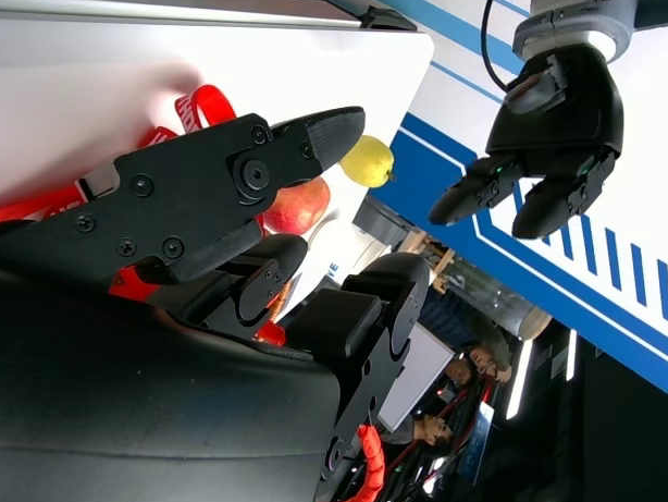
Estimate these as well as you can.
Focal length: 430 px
So how far away from us is the surface at <549, 473> in this picture?
Options: 351.6 cm | 616.9 cm
Answer: 351.6 cm
Compute the depth of the surface at <360, 97> in camera coordinates.
Options: 96.5 cm | 48.3 cm
Answer: 48.3 cm
What's the distance to the surface at <634, 313> from the camera position?
Options: 169.1 cm | 106.6 cm
Answer: 106.6 cm
How far away does the surface at <665, 126> sit from the point where this was shot?
Options: 87.6 cm | 166.5 cm | 46.1 cm
Answer: 87.6 cm
is the surface at <605, 469> nearer to camera compared to the surface at <592, 268>
Options: Yes | No
Answer: No
